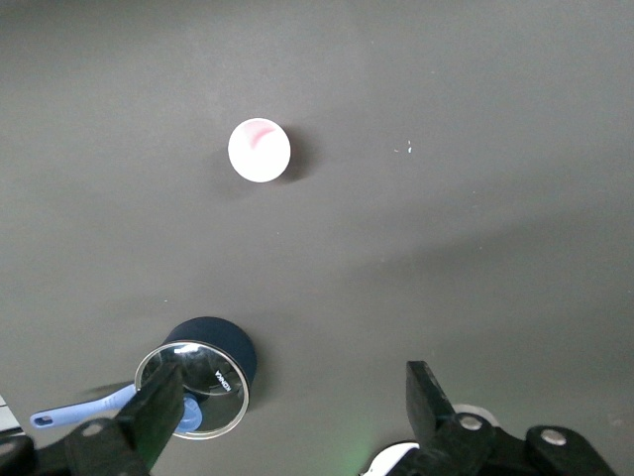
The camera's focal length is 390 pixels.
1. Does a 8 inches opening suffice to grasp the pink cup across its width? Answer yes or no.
Yes
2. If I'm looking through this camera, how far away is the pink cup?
20.1 inches
